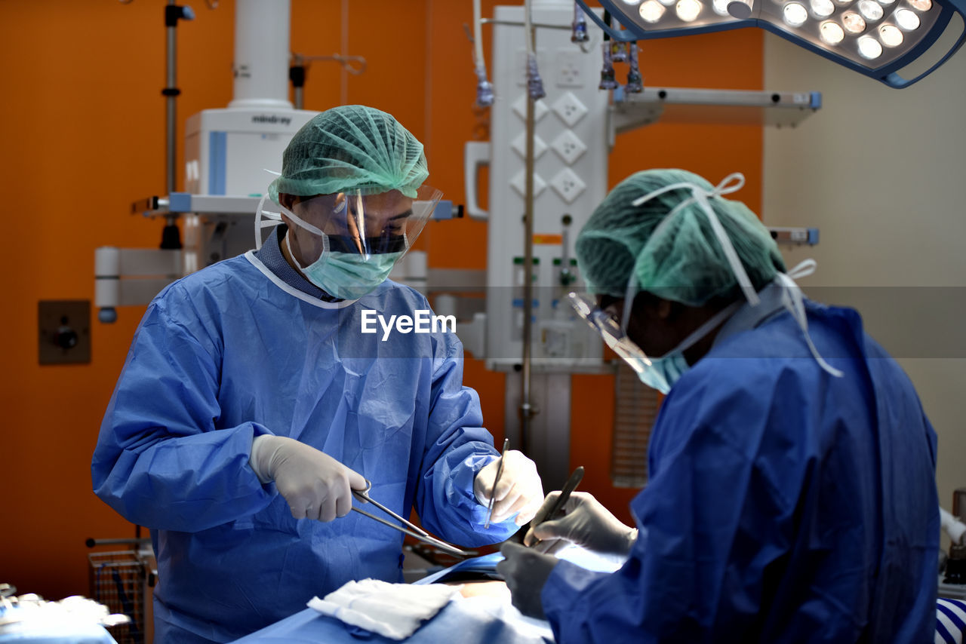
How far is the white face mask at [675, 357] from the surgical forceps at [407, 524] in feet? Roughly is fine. 2 feet
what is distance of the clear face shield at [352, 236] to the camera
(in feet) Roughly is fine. 7 feet
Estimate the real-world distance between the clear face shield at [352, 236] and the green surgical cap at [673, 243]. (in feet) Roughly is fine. 2 feet
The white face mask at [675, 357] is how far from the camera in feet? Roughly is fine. 6 feet
